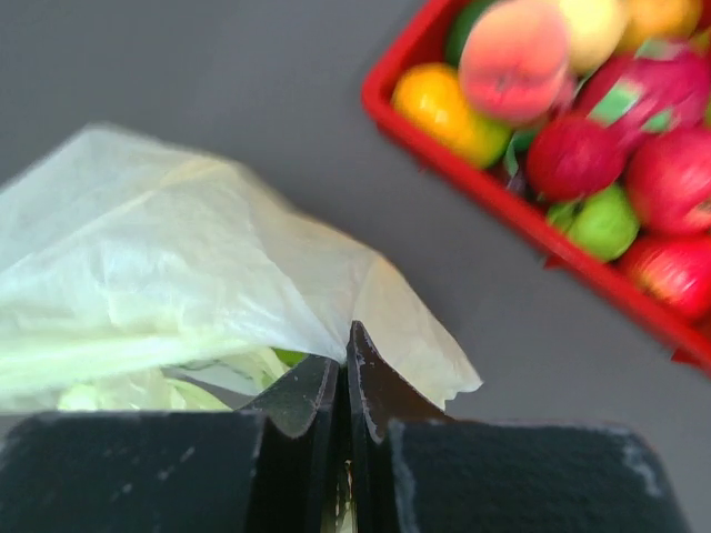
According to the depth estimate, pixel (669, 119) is 12.8 inches from the camera.
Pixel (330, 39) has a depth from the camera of 16.4 inches.
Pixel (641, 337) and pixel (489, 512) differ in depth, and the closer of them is pixel (489, 512).
